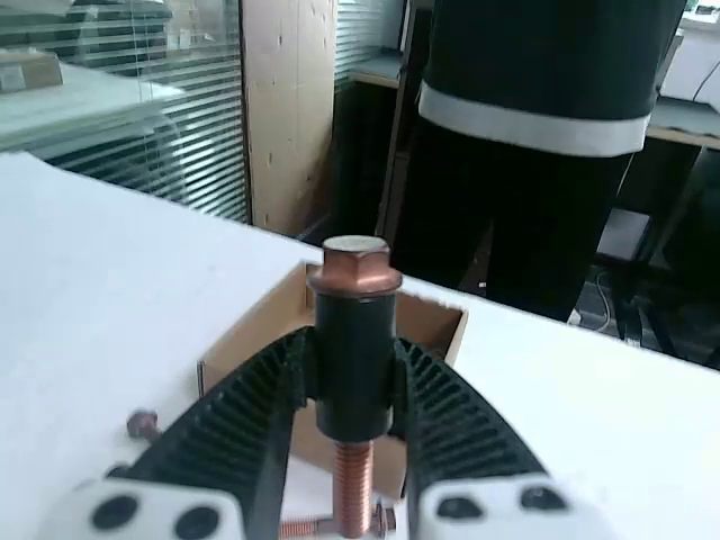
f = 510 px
point (512, 37) z-depth: 626 millimeters
point (144, 199) distance from viewpoint: 617 millimeters
point (523, 514) depth (from camera): 73 millimeters
line length point (610, 488) to point (110, 349): 384 millimeters
